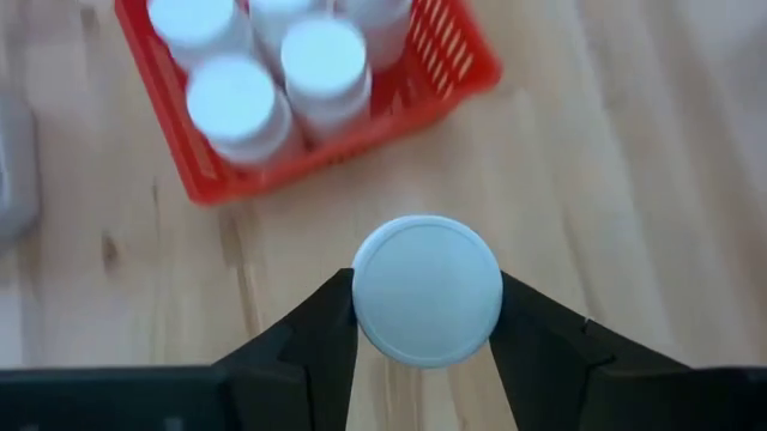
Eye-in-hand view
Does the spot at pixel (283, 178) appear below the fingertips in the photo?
no
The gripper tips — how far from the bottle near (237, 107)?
about 11.1 centimetres
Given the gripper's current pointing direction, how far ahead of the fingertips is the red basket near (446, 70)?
about 14.0 centimetres
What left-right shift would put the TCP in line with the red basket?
2.3 centimetres to the right
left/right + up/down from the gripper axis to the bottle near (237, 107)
7.3 centimetres to the left; 4.5 centimetres up
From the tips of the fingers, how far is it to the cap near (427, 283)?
about 1.9 centimetres
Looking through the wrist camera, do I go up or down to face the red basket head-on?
up
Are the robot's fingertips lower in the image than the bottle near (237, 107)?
yes
